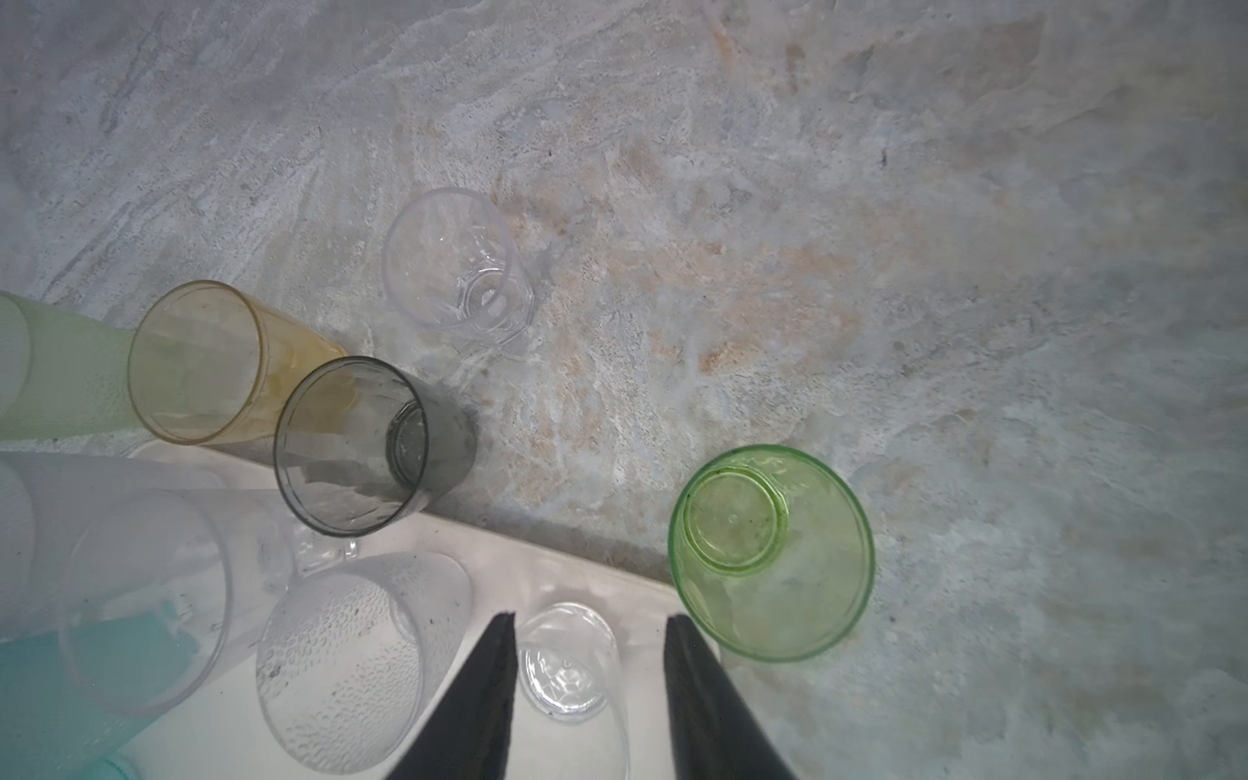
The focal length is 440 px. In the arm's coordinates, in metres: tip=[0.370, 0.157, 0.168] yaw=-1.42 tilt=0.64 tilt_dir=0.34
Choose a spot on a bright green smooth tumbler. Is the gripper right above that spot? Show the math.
Bright green smooth tumbler: at (769, 540)
Going straight down, the gripper lands at: (624, 530)
Offset right in the image ≈ 0.077 m
Offset up in the image ≈ -0.003 m
Image right, in the arm's axes = (cos(yaw), sin(yaw)) = (cos(-1.42), sin(-1.42)) = (0.150, -0.989)
Image up, in the arm's axes = (-sin(yaw), cos(yaw)) = (0.989, 0.150)
Move = offset right × image right + offset up × image up = 0.077 × (0.150, -0.989) + (-0.003) × (0.989, 0.150) = (0.009, -0.077) m
New position = tip + move = (0.370, 0.157) + (0.009, -0.077) = (0.379, 0.080) m
Distance to move = √(0.009² + (-0.077)²) = 0.078 m
Lined up (within 0.02 m)? 0.078 ≥ 0.02, so no
